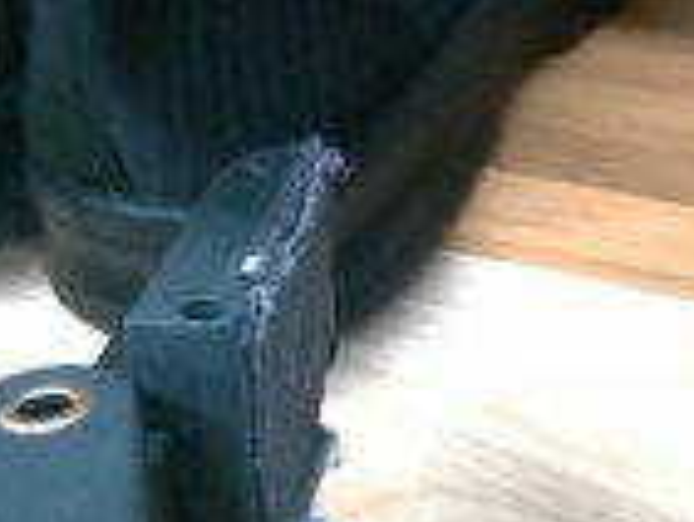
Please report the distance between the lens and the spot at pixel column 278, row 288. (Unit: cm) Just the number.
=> 8
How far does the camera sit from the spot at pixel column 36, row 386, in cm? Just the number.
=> 7
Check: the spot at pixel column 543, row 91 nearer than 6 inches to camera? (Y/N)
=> N.
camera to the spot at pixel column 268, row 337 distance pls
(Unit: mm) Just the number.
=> 80
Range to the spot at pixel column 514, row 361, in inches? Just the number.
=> 9
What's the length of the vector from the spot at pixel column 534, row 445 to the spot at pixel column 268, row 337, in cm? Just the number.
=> 15
